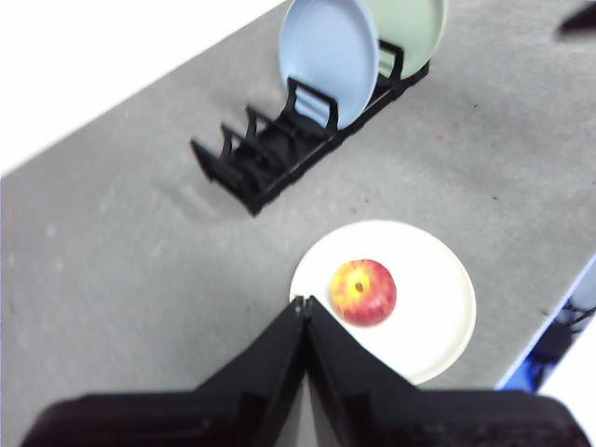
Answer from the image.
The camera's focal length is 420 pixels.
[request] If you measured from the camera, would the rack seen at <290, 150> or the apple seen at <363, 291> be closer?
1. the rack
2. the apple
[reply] 2. the apple
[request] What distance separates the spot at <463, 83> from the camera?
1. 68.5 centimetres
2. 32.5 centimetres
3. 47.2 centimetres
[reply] 1. 68.5 centimetres
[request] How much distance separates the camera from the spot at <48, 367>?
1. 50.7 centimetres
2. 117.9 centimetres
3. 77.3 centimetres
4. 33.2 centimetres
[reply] 1. 50.7 centimetres
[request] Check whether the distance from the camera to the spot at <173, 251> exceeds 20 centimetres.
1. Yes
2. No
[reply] 1. Yes
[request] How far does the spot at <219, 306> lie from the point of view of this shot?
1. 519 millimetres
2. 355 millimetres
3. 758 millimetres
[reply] 1. 519 millimetres
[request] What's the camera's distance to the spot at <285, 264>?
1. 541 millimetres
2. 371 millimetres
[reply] 1. 541 millimetres
